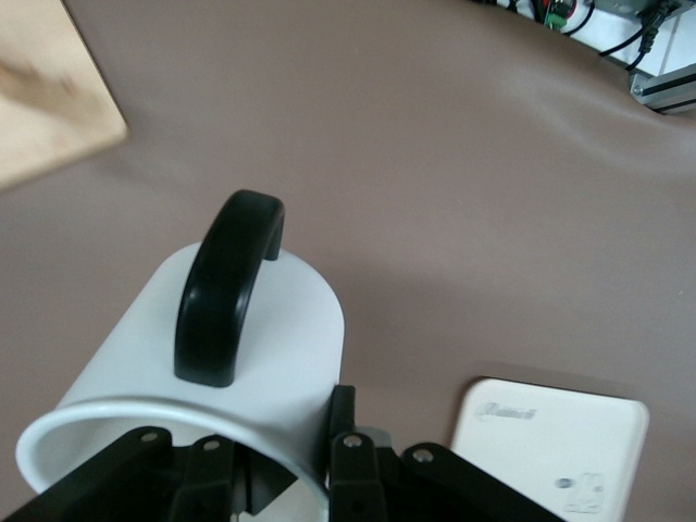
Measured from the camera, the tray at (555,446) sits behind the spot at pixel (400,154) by 9.9 centimeters.
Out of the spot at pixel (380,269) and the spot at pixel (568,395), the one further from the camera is the spot at pixel (568,395).
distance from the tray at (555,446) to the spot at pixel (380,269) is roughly 37.3 centimeters
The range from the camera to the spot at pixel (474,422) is 56.0 centimeters.
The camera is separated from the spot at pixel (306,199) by 48.0 centimeters.
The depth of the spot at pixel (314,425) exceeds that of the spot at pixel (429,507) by 2.2 centimeters.
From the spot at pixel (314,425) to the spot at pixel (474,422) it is 49.2 centimeters.
